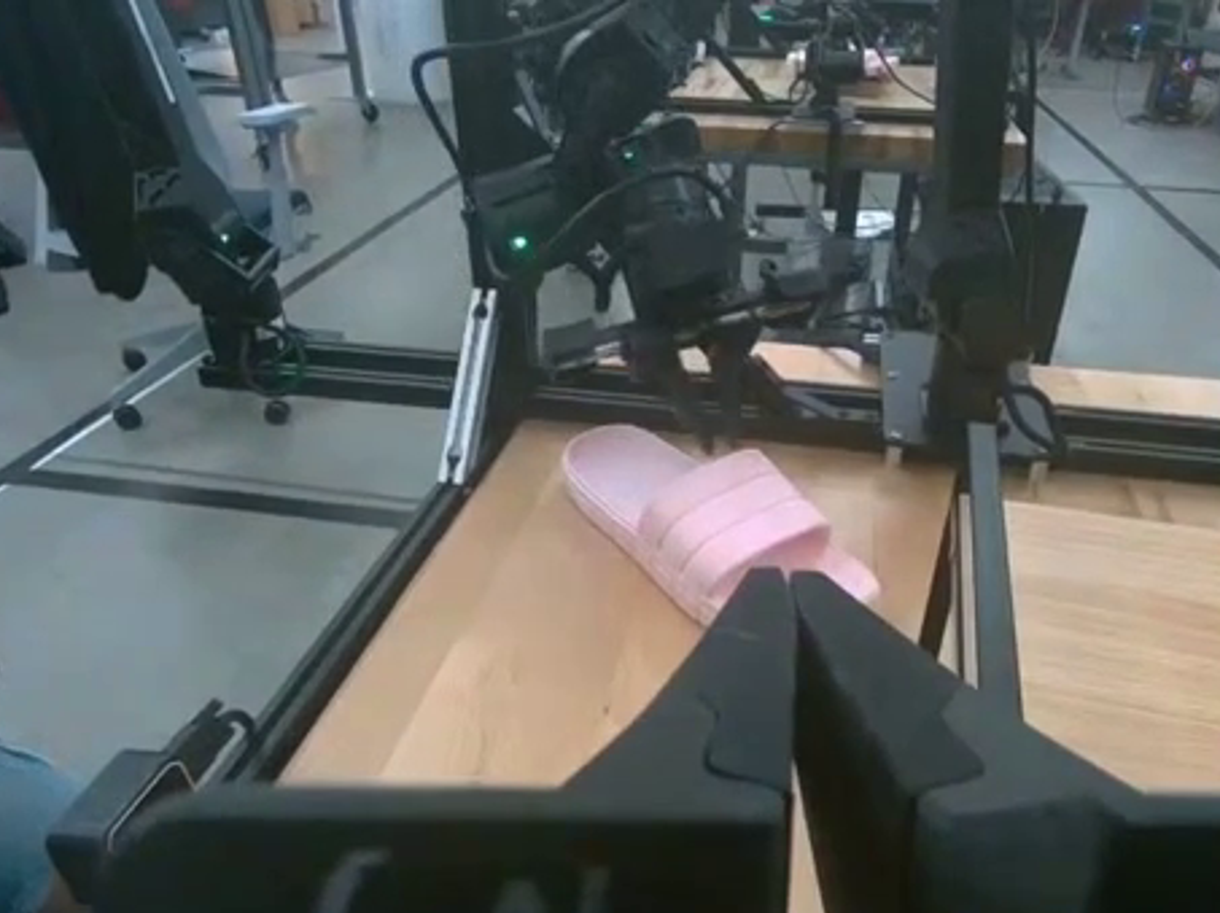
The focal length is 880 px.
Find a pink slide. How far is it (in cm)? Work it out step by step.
Pixel: (709, 521)
Edge pixels: (659, 583), (773, 468)
Span in the image = √((773 - 659)² + (583 - 468)²) = 162 px
Actual span ≈ 10.5 cm
Distance from the camera = focal length · actual span / span in the image = 880 · 10.5 / 162 = 57.0 cm
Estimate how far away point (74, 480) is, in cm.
212.0
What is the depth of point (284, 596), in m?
1.749
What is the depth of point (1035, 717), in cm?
26.1
